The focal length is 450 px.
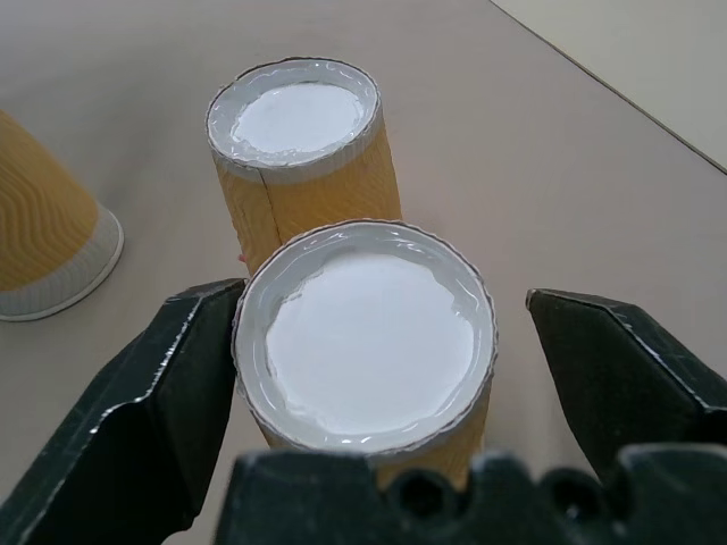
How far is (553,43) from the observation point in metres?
0.287

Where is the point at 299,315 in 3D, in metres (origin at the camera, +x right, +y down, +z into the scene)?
(-0.012, 0.009, 0.091)

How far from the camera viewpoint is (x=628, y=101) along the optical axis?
250 mm

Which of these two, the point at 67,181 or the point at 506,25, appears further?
the point at 506,25

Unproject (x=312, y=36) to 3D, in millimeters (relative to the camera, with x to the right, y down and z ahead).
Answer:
(-33, -170, 322)

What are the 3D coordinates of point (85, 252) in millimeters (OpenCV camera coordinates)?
(-126, -9, 205)

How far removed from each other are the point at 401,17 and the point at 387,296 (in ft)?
1.000

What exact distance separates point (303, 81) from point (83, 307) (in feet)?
0.475

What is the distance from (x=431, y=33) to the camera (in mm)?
312

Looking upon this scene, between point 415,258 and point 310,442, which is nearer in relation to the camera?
point 310,442

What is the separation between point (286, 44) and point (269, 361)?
29.7 cm

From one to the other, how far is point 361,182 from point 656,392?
9.0 centimetres

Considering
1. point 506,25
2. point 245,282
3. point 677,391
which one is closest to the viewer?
point 677,391

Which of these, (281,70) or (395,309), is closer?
(395,309)

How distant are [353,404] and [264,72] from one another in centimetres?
11.3

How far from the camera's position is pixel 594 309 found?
7.8 centimetres

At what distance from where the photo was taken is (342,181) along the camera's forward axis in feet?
0.415

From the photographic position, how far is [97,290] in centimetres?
20.7

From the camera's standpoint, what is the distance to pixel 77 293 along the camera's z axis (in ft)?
0.672

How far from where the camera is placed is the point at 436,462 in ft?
0.253

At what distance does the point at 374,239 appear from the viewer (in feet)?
0.329

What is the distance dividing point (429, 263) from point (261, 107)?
3.08 inches

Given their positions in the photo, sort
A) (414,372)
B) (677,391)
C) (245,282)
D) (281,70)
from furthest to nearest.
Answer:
(281,70) → (245,282) → (414,372) → (677,391)
